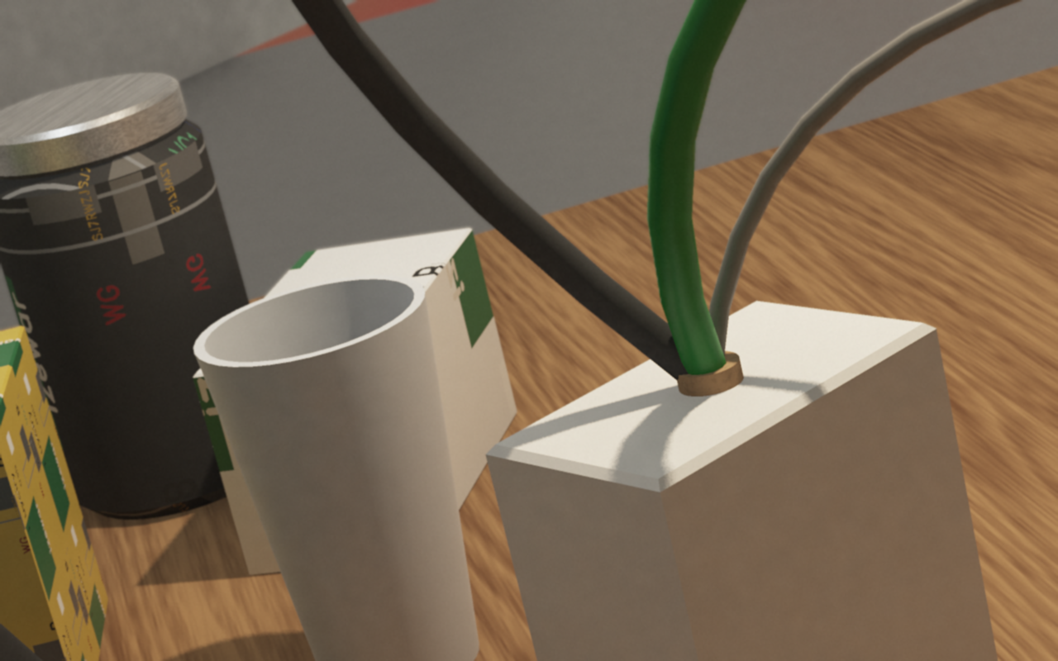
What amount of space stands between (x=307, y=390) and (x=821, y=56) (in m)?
3.630

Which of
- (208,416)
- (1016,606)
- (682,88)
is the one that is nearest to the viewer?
(682,88)

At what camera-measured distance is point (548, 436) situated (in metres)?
0.600

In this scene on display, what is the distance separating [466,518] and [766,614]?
27.1 centimetres

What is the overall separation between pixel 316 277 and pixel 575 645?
30.8 centimetres

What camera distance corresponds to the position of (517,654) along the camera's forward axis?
74.3 centimetres

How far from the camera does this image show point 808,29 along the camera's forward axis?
4.446m

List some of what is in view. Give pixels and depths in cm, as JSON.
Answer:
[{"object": "cup", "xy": [349, 464], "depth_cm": 70.3}]

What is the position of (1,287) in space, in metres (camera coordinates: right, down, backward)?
(-0.828, -0.068, -4.055)

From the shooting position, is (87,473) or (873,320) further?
(87,473)

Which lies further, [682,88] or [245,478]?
[245,478]

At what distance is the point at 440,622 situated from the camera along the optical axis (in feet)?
2.397

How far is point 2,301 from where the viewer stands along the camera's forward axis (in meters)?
3.976

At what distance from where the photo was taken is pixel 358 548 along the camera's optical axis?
28.07 inches

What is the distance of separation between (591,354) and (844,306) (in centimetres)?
9.6

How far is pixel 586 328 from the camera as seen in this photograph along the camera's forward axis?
3.270 feet

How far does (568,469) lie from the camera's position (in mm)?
582

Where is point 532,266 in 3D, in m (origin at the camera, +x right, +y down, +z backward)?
(0.002, -0.027, -1.086)
